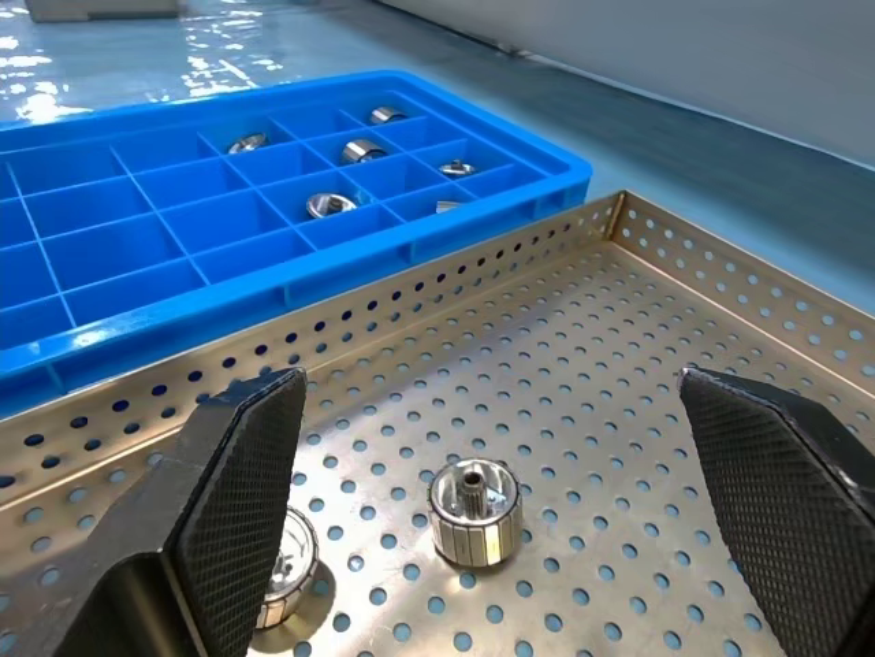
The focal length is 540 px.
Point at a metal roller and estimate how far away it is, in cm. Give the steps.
Position in the image: (475, 500)
Opposite edges: (475, 459), (475, 565)
Apparent span = 565 - 459 = 106 px
Actual span ≈ 3.8 cm
Distance = focal length × actual span / apparent span = 540 × 3.8 / 106 = 19.4 cm
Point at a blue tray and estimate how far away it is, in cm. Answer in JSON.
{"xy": [151, 242], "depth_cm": 30.2}
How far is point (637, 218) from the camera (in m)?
0.36
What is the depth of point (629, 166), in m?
0.49
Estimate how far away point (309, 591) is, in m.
0.19
